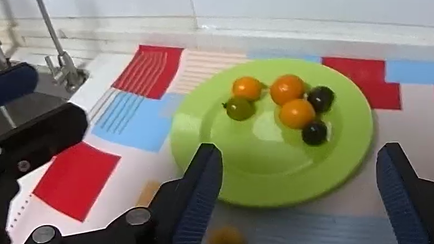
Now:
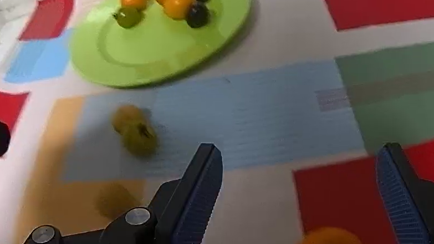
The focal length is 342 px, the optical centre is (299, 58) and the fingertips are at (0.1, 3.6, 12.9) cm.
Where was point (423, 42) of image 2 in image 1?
out of view
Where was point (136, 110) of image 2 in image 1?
[239, 238]
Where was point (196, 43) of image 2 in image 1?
[307, 165]
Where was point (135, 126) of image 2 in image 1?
out of view
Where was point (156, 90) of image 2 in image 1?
[260, 216]
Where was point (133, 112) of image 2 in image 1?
[235, 240]
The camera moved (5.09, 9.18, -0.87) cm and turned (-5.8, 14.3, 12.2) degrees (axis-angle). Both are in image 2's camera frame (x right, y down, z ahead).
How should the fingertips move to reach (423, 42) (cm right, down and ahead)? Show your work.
In image 1: out of view, so can't triangulate
Depth ≈ 32.5 cm
Right of the camera ≈ 12.3 cm
Down from the camera ≈ -1.5 cm
Offset = (right, down, depth) − fingertips = (12.3, -1.5, 32.5) − (0.1, 3.6, 12.9) = (12.2, -5.1, 19.6) cm
Between the fingers? no
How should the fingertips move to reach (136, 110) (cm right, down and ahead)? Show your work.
In image 1: (239, 238)
Lens distortion: too large to triangulate
Depth ≈ 25.7 cm
Right of the camera ≈ -13.4 cm
Down from the camera ≈ 4.3 cm
Offset = (right, down, depth) − fingertips = (-13.4, 4.3, 25.7) − (0.1, 3.6, 12.9) = (-13.5, 0.7, 12.8) cm
Between the fingers? no
